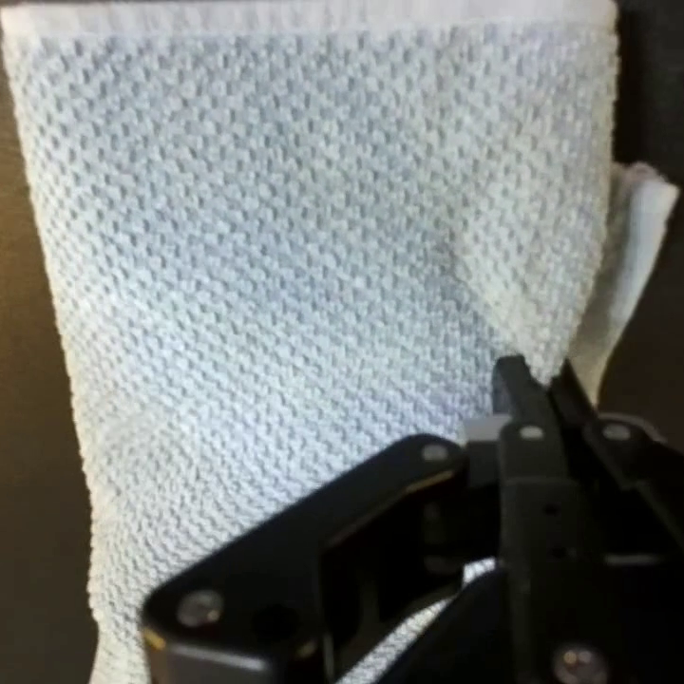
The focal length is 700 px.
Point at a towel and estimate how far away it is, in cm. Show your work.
Location: (344, 215)
Endpoints: (63, 347), (652, 263)
Size in pixels = √((652 − 63)² + (347 − 263)²) = 595 px
Real size ≈ 15.0 cm
Distance from the camera = focal length × real size / size in pixels = 700 × 15.0 / 595 = 17.6 cm
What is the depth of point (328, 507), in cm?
10.6
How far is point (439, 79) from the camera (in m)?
0.151
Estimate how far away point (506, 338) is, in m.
0.170
